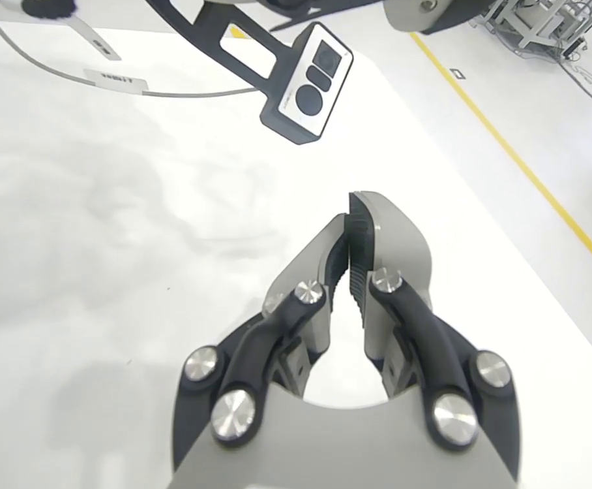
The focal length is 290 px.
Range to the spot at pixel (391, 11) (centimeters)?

~8.3 cm

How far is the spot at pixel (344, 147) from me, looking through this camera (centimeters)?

~36.0 cm

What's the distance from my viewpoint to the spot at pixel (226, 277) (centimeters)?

~25.6 cm

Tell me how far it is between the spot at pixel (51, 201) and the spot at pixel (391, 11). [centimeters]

~27.0 cm

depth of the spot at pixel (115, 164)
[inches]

~10.7 in

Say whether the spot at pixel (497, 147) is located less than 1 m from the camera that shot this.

no

